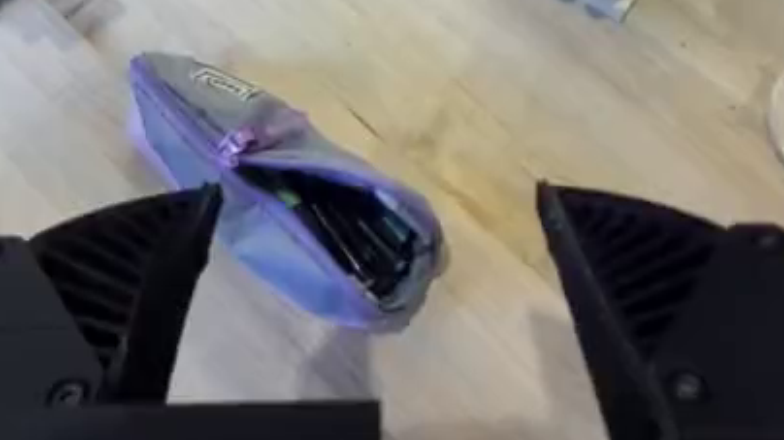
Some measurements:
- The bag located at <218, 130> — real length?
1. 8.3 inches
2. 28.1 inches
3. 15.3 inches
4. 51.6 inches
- 1. 8.3 inches
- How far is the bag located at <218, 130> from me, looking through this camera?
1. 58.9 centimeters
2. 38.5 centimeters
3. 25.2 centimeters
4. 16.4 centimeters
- 2. 38.5 centimeters
